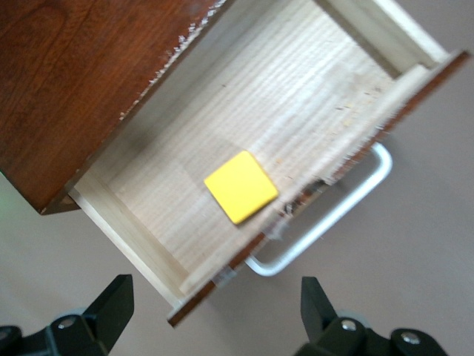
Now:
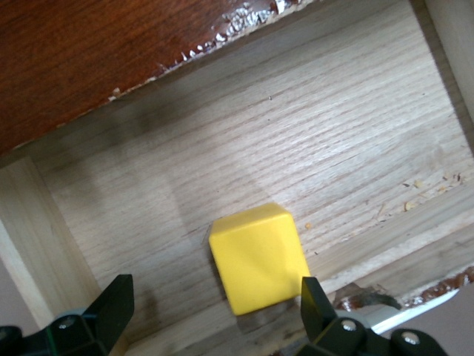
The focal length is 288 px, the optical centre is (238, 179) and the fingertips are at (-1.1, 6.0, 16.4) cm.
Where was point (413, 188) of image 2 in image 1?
[346, 109]
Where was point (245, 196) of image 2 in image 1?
[230, 155]
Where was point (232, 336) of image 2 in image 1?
[243, 242]
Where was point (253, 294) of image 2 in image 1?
[244, 213]
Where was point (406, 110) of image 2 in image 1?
[320, 57]
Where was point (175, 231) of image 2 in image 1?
[194, 192]
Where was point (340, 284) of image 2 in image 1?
[298, 186]
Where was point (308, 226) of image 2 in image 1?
[279, 161]
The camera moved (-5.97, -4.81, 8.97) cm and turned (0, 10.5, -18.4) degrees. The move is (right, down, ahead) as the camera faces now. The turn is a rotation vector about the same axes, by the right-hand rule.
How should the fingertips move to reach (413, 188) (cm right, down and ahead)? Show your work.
Same point in image 1: (346, 109)
Lens distortion: small
Without the rotation = (346, 109) rotated by (0, -10.5, 18.4) degrees = (305, 140)
Parallax in x = 305 - 413 = -108 px
Pixels from centre = 305 - 238 = 67 px
Depth = (focal length · move right - pixels from centre · move ahead) / parallax = (288 · (-5.97) - 67 · 8.97) / (-108) = (-1719.36 - 600.99) / (-108) = -2320.35 / (-108) = 21.5 cm
Right of the camera = (x - centre x) · depth / focal length = (413 - 238) · 21.5 / 288 = 13.1 cm
Down from the camera = (y - centre y) · depth / focal length = (188 - 179) · 21.5 / 288 = 0.7 cm
From the fingertips = (right, down, depth) - fingertips = (13.1, 0.7, 21.5) - (-1.1, 6.0, 16.4) = (14.2, -5.3, 5.1) cm
Between the fingers? no
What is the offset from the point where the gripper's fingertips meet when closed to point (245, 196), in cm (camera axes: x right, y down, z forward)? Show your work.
Same point in image 1: (230, 155)
Lens distortion: small
Without the rotation = (230, 155) rotated by (0, -10.5, 18.4) degrees = (185, 145)
Parallax in x = 185 - 245 = -60 px
Pixels from centre = 185 - 238 = -53 px
Depth = (focal length · move right - pixels from centre · move ahead) / parallax = (288 · (-5.97) - (-53) · 8.97) / (-60) = (-1719.36 - (-475.41)) / (-60) = -1243.95 / (-60) = 20.7 cm
Right of the camera = (x - centre x) · depth / focal length = (245 - 238) · 20.7 / 288 = 0.5 cm
Down from the camera = (y - centre y) · depth / focal length = (196 - 179) · 20.7 / 288 = 1.2 cm
From the fingertips = (right, down, depth) - fingertips = (0.5, 1.2, 20.7) - (-1.1, 6.0, 16.4) = (1.6, -4.8, 4.3) cm
Between the fingers? no
